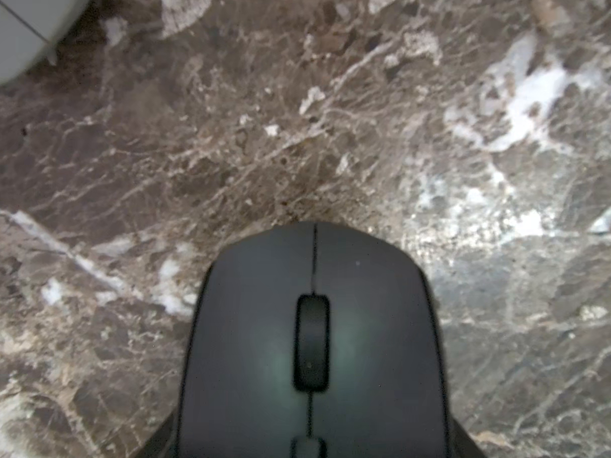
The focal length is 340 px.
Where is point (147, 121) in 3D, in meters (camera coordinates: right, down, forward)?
(-0.046, -0.030, 0.099)

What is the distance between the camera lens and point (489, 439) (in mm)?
77

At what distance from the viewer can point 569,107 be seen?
0.092 metres

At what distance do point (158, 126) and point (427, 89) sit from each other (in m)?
0.078

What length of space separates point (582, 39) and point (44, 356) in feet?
0.632

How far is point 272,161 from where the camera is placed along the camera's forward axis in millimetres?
101

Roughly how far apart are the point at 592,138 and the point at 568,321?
55 millimetres

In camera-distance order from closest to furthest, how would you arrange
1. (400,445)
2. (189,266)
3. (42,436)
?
(400,445) → (189,266) → (42,436)

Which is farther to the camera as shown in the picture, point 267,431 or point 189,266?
point 189,266

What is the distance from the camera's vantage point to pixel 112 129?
100 mm

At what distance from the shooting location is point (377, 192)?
0.102 meters

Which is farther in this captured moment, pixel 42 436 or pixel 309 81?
pixel 42 436

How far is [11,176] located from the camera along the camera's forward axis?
0.347 feet

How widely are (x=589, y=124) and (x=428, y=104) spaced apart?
0.149 ft

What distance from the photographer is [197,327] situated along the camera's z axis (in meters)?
0.078

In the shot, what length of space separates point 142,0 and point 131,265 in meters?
0.073

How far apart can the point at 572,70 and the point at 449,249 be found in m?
0.056

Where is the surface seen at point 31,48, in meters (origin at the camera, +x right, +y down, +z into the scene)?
(-0.065, -0.040, 0.080)

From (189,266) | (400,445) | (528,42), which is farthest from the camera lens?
(189,266)

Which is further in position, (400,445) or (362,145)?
(362,145)

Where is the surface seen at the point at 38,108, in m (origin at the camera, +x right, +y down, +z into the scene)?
(-0.078, -0.033, 0.100)

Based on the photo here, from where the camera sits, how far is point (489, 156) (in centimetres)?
9.7

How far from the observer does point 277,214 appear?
105mm
